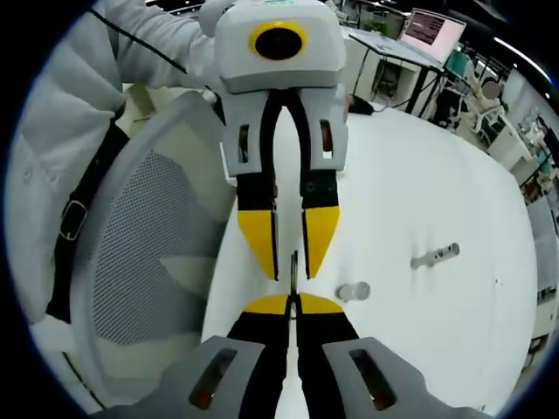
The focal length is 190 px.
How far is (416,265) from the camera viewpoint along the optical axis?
0.708ft

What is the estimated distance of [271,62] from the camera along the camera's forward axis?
0.075 metres

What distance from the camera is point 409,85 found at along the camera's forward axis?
4.145 ft

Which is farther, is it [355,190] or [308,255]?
[355,190]

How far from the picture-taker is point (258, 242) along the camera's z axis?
10.9 centimetres

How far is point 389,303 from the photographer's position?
0.669 feet

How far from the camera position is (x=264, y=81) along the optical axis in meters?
0.092

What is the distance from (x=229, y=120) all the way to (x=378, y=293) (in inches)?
10.14

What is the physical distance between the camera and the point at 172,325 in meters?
0.184

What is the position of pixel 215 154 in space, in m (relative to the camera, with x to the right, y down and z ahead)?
(-0.112, -0.089, 0.260)

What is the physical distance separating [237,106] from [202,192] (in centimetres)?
17.6

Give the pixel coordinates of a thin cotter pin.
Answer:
(292,264)

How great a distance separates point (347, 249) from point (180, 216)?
233 mm

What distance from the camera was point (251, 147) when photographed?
10.8 cm

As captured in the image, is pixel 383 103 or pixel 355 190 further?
pixel 383 103

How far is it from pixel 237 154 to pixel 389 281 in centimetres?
24.5

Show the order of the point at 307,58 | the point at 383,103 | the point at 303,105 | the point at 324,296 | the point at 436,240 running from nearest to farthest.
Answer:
the point at 307,58 < the point at 303,105 < the point at 324,296 < the point at 436,240 < the point at 383,103

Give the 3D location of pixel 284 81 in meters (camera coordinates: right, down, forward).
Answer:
(-0.002, -0.081, 0.094)
